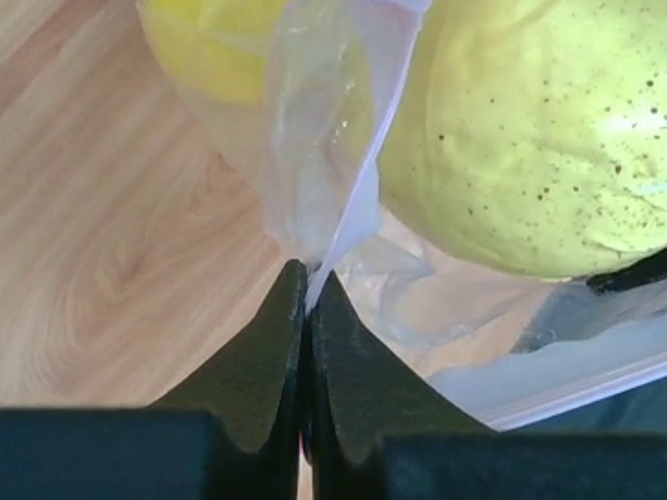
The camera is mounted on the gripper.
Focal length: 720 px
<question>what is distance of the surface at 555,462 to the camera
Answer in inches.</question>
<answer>~1.3 inches.</answer>
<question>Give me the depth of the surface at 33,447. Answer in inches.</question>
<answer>~1.3 inches.</answer>
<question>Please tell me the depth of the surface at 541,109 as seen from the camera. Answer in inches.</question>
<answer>~4.4 inches.</answer>
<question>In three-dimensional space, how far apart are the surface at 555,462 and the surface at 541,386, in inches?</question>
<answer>~4.1 inches.</answer>
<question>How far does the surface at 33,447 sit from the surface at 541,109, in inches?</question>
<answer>~3.8 inches.</answer>
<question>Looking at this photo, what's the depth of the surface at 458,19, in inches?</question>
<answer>~4.5 inches.</answer>
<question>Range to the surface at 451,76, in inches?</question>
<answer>~4.5 inches.</answer>
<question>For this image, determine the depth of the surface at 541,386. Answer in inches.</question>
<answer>~5.2 inches.</answer>
